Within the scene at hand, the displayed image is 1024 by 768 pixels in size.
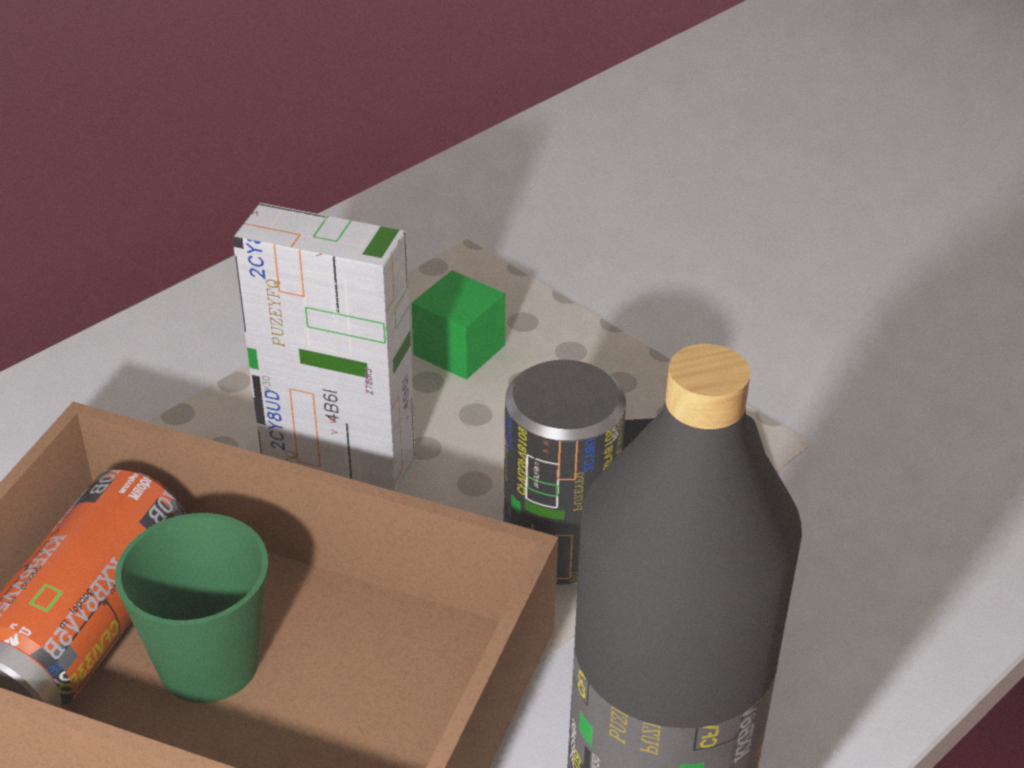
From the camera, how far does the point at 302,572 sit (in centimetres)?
90.9

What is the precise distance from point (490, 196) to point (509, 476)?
15.54 inches

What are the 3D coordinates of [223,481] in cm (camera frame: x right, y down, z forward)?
(-16.5, 5.6, 89.4)

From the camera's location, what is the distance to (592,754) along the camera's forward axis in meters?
0.684

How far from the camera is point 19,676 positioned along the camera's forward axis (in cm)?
77.9

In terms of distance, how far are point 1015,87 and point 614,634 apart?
89.9 centimetres

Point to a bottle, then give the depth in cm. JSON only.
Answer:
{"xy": [683, 583], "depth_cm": 59.2}

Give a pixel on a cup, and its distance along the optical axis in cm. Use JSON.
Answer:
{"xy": [192, 587], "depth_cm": 85.7}

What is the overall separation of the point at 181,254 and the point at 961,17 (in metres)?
1.465

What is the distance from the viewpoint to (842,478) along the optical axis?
0.979m

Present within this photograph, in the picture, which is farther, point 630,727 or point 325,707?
point 325,707

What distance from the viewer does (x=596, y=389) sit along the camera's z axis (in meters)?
0.853

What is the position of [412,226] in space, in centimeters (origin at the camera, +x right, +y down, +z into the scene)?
(-7.5, -11.9, 118.2)

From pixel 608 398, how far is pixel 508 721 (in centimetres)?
18.0

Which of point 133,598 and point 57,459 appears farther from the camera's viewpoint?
point 57,459

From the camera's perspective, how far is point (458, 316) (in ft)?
3.361

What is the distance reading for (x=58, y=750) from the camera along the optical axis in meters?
0.754

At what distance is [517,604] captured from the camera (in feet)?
2.614

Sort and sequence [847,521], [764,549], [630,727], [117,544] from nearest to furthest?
[764,549] → [630,727] → [117,544] → [847,521]
